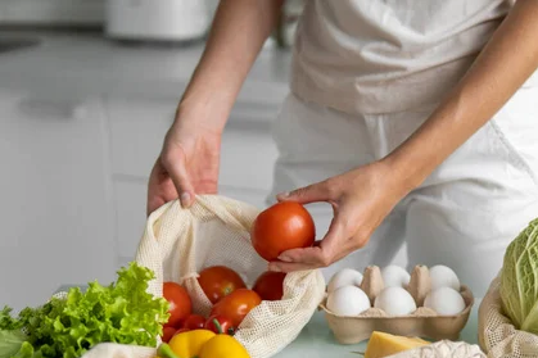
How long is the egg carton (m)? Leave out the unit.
0.15
